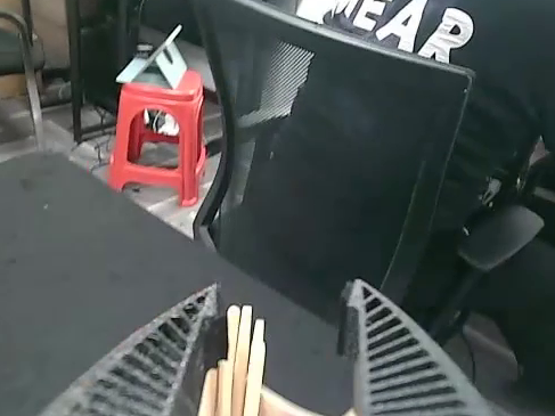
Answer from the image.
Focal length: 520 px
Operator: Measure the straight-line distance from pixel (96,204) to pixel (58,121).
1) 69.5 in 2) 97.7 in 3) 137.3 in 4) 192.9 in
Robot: 1
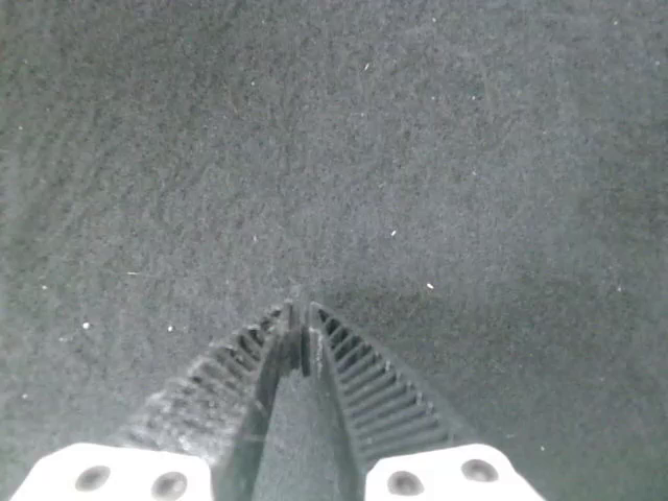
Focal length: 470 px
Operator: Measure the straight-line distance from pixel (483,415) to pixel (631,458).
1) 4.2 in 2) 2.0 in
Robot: 2
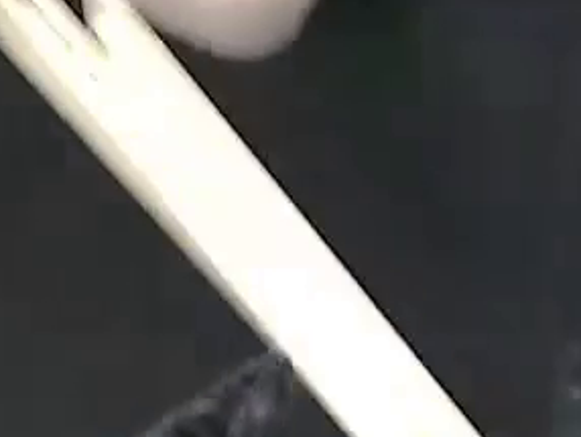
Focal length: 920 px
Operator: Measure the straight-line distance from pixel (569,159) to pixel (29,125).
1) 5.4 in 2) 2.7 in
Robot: 1
